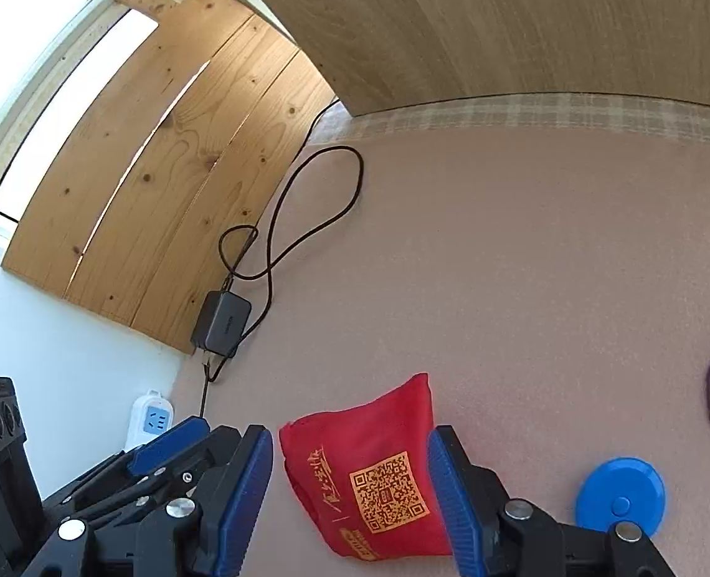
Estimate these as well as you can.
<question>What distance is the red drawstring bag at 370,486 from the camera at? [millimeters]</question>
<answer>185 millimeters</answer>
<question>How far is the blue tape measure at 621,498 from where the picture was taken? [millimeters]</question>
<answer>130 millimeters</answer>
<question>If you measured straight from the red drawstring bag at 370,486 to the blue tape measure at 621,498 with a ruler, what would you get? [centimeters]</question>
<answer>13.3 centimeters</answer>
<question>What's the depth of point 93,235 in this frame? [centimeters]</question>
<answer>35.7 centimeters</answer>
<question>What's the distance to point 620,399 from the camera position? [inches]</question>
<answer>6.5 inches</answer>
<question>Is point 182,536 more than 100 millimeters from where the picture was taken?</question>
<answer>No</answer>
